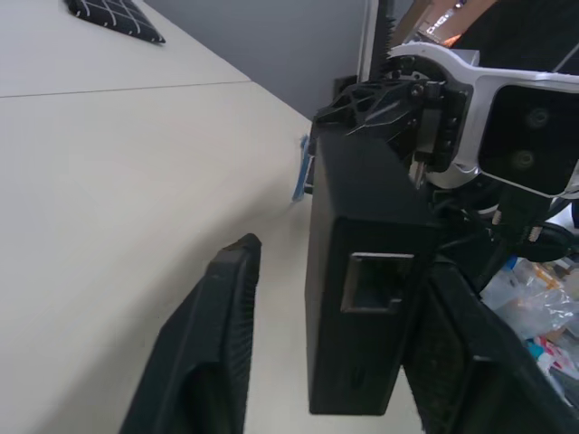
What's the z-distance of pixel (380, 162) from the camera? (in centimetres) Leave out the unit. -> 9.0
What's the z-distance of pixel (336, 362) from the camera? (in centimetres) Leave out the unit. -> 7.8
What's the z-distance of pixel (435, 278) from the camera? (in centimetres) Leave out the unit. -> 7.5
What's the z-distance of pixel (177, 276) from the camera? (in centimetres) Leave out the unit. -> 23.5
